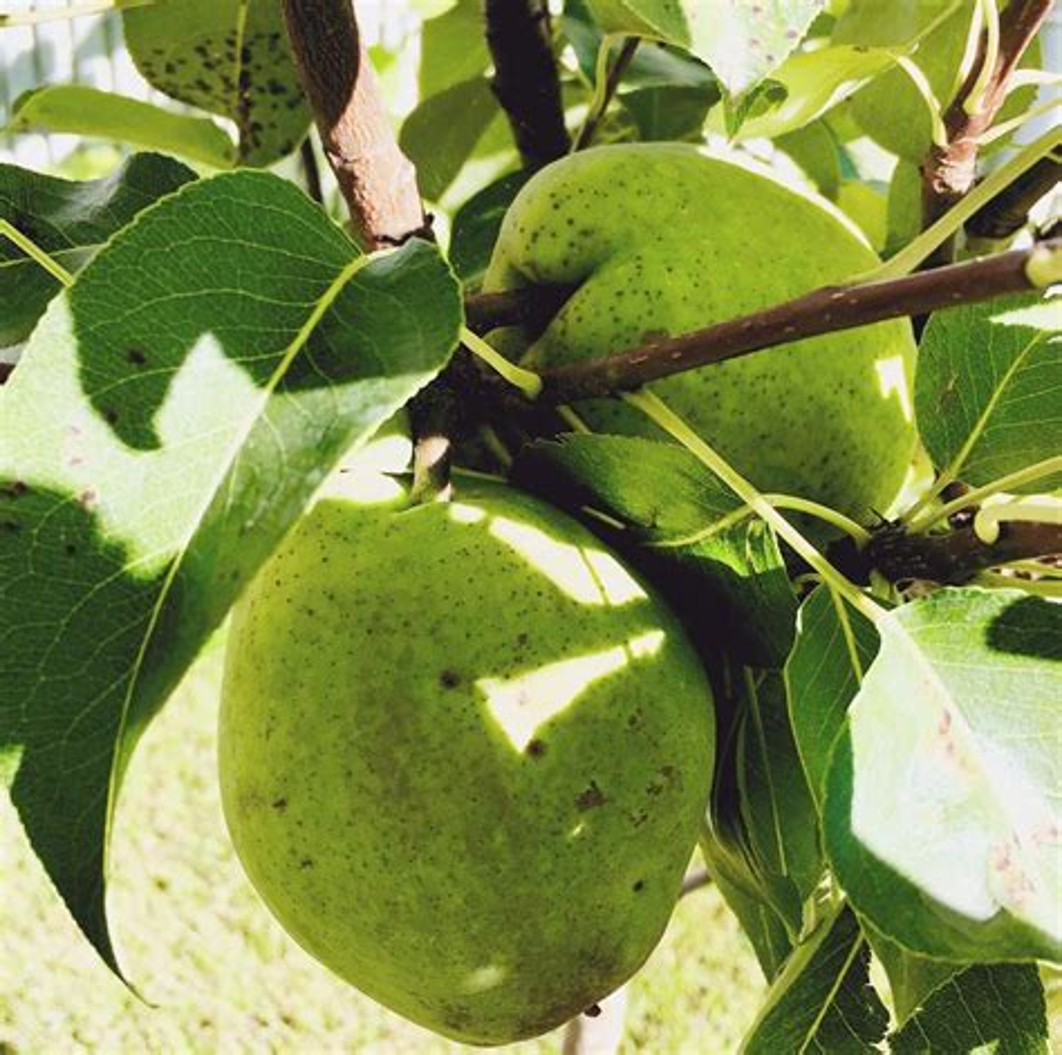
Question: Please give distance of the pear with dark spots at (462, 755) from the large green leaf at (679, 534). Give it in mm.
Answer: 53 mm or so.

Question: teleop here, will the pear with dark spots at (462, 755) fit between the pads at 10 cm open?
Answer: Yes

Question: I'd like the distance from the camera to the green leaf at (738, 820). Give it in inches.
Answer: The depth is 15.8 in.

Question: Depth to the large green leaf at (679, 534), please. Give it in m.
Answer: Depth: 0.372 m.

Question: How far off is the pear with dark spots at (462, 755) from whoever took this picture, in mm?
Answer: Roughly 347 mm from the viewpoint.

